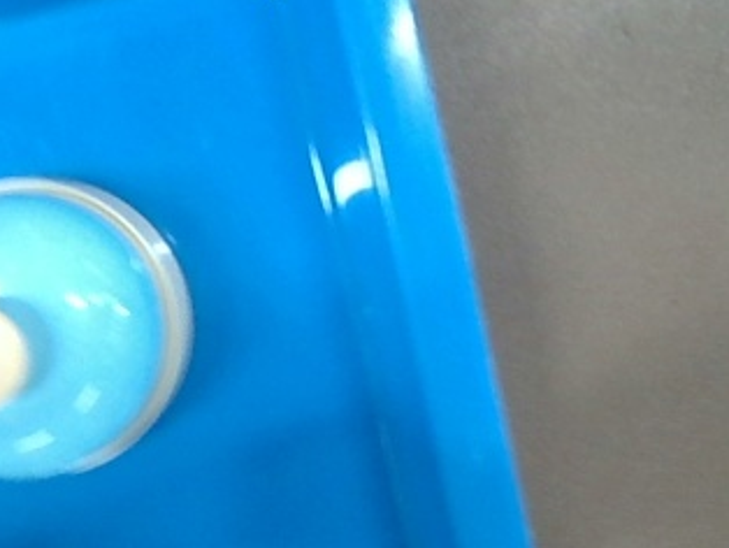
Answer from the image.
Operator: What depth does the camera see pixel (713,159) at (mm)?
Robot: 204 mm
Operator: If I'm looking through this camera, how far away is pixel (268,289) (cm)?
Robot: 20.4 cm
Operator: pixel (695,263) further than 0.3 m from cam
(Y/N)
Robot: N
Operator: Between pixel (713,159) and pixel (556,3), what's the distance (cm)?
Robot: 5.0 cm
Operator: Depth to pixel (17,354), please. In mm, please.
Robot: 161 mm
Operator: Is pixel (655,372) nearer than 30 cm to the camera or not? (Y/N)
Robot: Y
